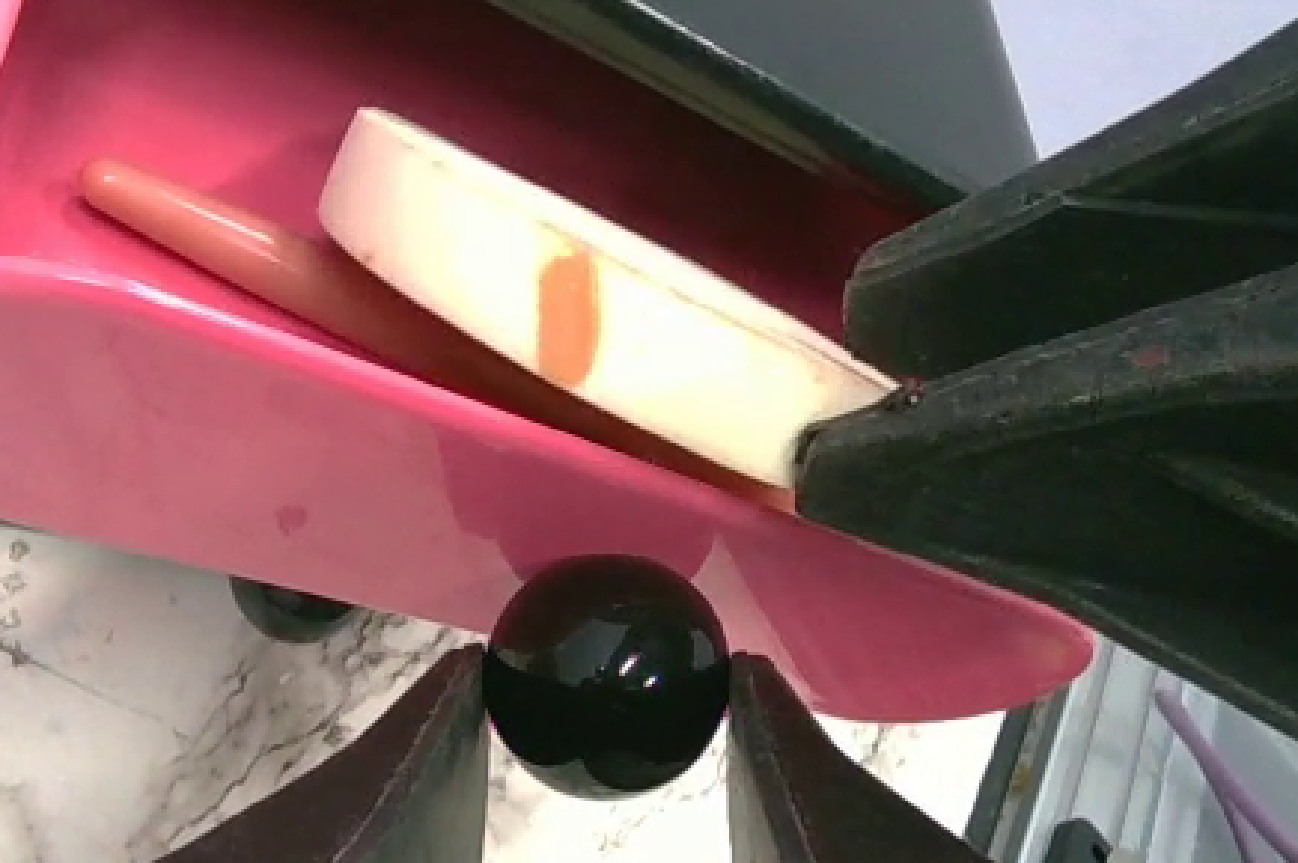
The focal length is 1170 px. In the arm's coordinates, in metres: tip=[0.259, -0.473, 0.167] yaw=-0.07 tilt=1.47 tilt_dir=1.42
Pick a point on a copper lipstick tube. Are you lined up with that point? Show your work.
Copper lipstick tube: at (192, 221)
Spot straight below the gripper: (609, 679)
Offset right in the picture ~ -0.062 m
Offset up in the picture ~ 0.049 m
Picture right, in the arm's axes = (cos(yaw), sin(yaw)) = (cos(-0.07), sin(-0.07)) = (0.998, -0.070)
Picture up, in the arm's axes = (-sin(yaw), cos(yaw)) = (0.070, 0.998)
Move = offset right * picture right + offset up * picture up = -0.062 * (0.998, -0.070) + 0.049 * (0.070, 0.998) = (-0.058, 0.053) m
New position = tip + move = (0.259, -0.473) + (-0.058, 0.053) = (0.201, -0.420) m
Distance to move = sqrt((-0.058)**2 + 0.053**2) = 0.079 m
Lined up (within 0.02 m)? 0.079 >= 0.02, so no
